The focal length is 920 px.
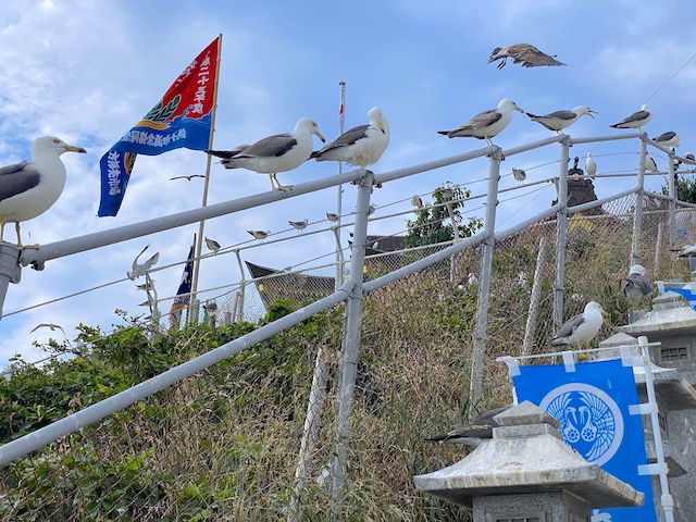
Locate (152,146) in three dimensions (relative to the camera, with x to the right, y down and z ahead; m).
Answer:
(-3.42, -2.01, 16.05)

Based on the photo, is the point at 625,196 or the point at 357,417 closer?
the point at 357,417

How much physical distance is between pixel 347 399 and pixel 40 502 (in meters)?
1.63

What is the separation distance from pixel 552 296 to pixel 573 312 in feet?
1.61

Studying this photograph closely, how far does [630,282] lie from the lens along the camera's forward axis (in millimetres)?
9609

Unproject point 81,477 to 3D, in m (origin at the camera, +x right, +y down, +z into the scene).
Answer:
(-1.36, 1.11, 4.68)

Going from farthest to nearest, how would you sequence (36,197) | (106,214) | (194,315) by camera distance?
(106,214) > (194,315) > (36,197)

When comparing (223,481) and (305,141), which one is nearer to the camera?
(223,481)

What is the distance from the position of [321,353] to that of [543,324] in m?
4.12

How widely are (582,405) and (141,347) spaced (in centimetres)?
381

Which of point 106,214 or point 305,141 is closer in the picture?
point 305,141

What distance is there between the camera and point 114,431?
5.82 meters

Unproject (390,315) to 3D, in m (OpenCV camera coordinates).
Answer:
(0.34, 0.44, 7.34)

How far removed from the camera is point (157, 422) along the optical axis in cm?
612

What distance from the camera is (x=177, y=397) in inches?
223

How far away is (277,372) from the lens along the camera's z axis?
6301 mm

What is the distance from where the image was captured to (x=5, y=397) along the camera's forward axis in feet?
27.7

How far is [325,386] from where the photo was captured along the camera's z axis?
200 inches

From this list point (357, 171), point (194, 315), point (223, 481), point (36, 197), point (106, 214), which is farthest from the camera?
point (106, 214)

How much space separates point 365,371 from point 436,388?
1.56m

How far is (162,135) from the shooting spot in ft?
53.4

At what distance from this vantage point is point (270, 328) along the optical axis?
14.8 feet

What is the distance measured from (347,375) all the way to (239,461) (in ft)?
2.68
